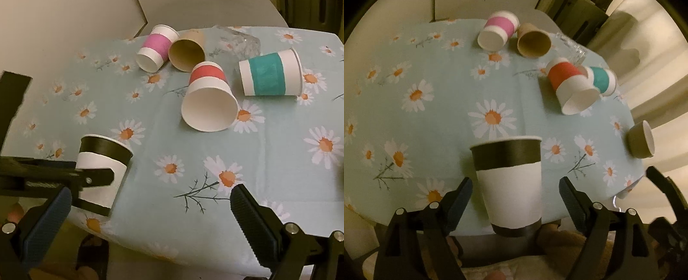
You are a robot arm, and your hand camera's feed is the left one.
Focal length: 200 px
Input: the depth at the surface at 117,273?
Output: 54.3 centimetres
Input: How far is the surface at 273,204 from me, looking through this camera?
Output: 19.5 centimetres
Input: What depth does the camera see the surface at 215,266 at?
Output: 17.8 centimetres
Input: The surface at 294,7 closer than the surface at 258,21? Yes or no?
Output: No
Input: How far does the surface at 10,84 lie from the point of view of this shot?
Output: 11.8 centimetres
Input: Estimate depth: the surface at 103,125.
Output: 34.5 centimetres
